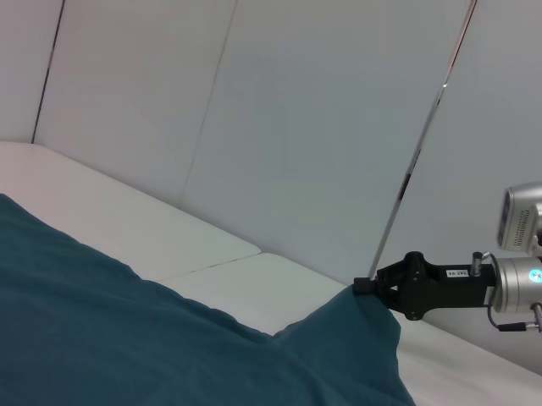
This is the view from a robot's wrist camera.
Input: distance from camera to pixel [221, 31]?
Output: 93.7 centimetres.
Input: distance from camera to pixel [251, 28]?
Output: 91.0 centimetres.
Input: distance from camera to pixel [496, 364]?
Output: 71.5 centimetres.
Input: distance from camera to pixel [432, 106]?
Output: 77.7 centimetres.
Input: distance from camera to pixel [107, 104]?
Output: 105.4 centimetres.
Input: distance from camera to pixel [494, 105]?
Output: 74.0 centimetres.
